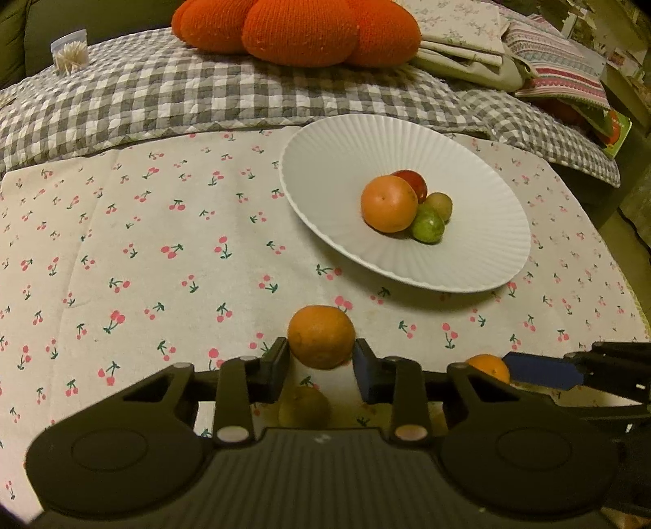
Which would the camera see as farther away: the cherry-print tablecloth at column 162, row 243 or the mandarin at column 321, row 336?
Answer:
the cherry-print tablecloth
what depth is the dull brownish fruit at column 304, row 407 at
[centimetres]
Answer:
13.4 centimetres
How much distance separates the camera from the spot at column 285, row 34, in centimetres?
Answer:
23.9 centimetres
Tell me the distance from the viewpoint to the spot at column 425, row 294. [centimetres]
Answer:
20.6 centimetres
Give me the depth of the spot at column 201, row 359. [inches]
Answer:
6.3 inches
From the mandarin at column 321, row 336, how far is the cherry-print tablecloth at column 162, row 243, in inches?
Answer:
5.6 inches
